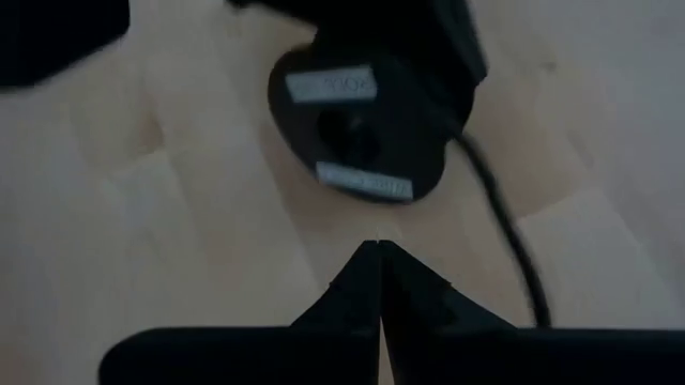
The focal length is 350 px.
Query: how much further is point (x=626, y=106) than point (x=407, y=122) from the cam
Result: 0.044 m
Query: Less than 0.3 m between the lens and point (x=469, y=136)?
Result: yes
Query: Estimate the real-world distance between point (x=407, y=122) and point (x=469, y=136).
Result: 0.060 m
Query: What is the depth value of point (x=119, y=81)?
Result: 0.190 m
